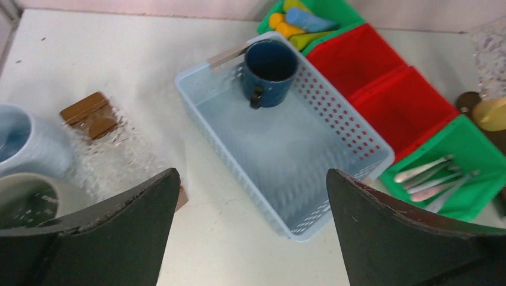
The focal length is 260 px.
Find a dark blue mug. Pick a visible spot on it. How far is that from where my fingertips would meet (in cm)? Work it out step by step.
Where the fingertips would meet: pixel (252, 176), depth ≈ 14.9 cm
Dark blue mug: pixel (271, 62), depth ≈ 46.6 cm
Ahead = object depth - fingertip depth = 46.6 - 14.9 = 31.7 cm
Right of the fingertips ≈ 3.1 cm
Down from the fingertips ≈ -16.6 cm
Total distance = √(ahead² + right² + down²) = √(31.7² + 3.1² + (-16.6)²) = 35.9 cm
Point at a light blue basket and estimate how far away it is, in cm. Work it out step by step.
Pixel: (280, 144)
Edges: (229, 169), (327, 81)
Apparent size = √((327 - 229)² + (169 - 81)²) = 132 px
Physical size ≈ 21.4 cm
Distance from the camera = focal length × physical size / apparent size = 260 × 21.4 / 132 = 42.2 cm
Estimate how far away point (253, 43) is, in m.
0.430
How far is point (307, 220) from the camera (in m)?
0.369
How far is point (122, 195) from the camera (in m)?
0.102
